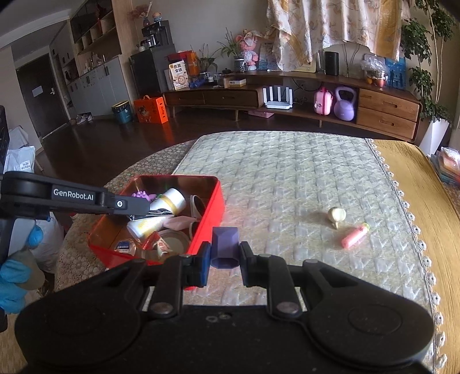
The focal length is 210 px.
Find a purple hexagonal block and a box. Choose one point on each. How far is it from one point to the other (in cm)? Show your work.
Purple hexagonal block: pixel (225, 244), depth ≈ 14.0 cm
Box: pixel (214, 201), depth ≈ 33.2 cm
Offset in the image plane ≈ 2.9 cm
Depth offset = 33.2 - 14.0 = 19.2 cm
Total distance = √(offset in the image plane² + depth offset²) = √(2.9² + 19.2²) = 19.4 cm
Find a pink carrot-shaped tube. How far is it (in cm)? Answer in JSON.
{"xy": [354, 236], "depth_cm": 28.4}
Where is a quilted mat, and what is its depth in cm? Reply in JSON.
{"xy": [287, 178], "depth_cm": 43.7}
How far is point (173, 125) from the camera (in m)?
2.19
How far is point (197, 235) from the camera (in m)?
0.27
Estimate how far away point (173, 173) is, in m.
0.51
